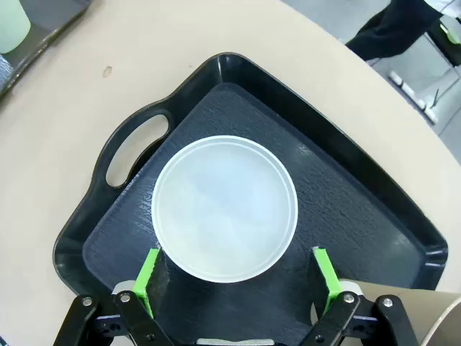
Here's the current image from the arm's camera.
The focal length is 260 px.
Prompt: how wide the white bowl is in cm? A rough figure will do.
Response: Looks like 11 cm.

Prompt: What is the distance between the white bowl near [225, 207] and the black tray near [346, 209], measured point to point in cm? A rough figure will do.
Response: It comes to 13 cm.

